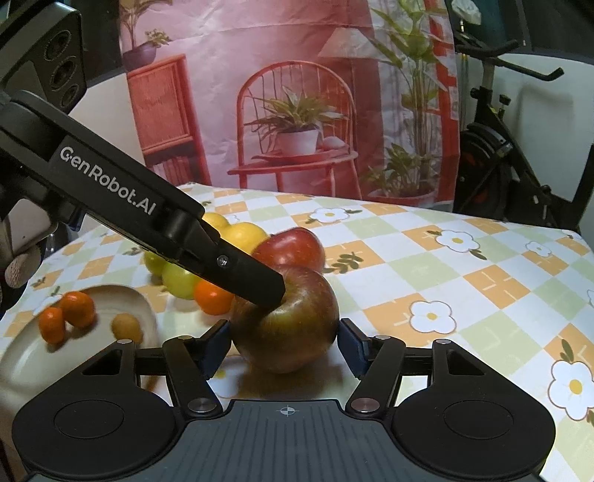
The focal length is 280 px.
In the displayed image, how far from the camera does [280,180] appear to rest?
93.5 centimetres

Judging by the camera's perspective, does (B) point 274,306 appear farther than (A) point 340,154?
No

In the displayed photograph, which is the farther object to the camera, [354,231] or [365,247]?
[354,231]

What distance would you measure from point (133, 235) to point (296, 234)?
0.496 feet

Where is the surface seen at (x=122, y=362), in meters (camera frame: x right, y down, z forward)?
(-0.049, 0.031, 0.069)

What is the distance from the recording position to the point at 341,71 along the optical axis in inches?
30.16

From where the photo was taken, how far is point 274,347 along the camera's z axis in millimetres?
124

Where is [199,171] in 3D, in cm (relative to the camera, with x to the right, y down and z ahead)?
(-28.1, -29.1, 86.1)

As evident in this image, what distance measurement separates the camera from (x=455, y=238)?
287 mm

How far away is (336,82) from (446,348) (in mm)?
951

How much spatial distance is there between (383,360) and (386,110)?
102.5cm

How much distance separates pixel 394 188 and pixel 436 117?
1.178 ft

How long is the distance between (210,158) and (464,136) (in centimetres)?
108.0

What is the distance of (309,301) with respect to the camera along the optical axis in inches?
5.12

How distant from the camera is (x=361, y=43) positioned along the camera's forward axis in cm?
71.4

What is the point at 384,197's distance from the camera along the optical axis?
3.390 feet

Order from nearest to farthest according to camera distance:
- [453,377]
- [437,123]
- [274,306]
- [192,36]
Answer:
[453,377], [274,306], [192,36], [437,123]

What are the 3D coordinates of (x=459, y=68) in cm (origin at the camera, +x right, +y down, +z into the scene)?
(76.6, -83.7, 81.4)

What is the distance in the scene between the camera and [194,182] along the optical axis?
2.865 feet

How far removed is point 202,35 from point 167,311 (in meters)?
0.86

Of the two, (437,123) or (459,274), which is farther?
(437,123)

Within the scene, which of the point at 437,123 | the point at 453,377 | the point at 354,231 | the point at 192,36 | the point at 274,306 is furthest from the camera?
the point at 437,123

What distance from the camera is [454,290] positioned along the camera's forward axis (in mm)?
210
